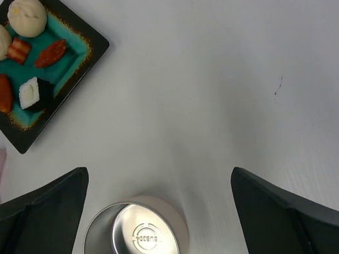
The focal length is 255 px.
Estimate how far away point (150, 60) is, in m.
0.351
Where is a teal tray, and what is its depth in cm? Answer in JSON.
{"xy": [91, 38], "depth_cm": 35.7}
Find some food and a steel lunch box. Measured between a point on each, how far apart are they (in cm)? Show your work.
Food: at (27, 15), depth ≈ 36.4 cm
Steel lunch box: at (136, 247), depth ≈ 33.6 cm
Gap in the image plane ≈ 36.2 cm
Depth gap = 36.4 - 33.6 = 2.8 cm
Distance = √(gap in the image plane² + depth gap²) = √(36.2² + 2.8²) = 36.3 cm
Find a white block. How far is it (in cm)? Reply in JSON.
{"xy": [33, 92], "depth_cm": 35.6}
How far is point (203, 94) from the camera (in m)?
0.328
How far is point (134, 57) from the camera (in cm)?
35.8
